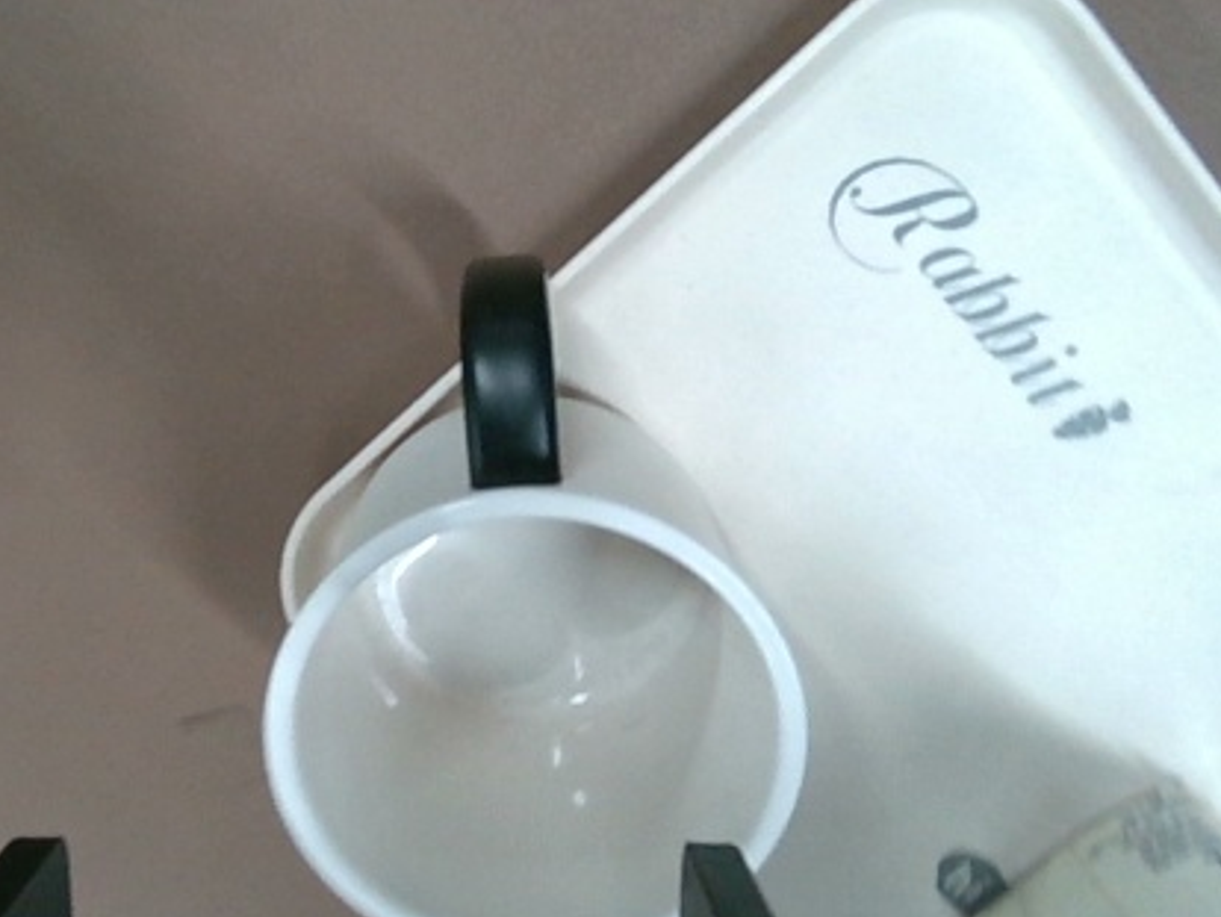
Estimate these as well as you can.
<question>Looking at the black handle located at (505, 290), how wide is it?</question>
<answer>Around 1.5 cm</answer>
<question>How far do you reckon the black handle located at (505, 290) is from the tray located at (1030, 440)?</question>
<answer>Around 14.5 cm</answer>
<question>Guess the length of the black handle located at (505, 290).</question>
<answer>Around 4.0 cm</answer>
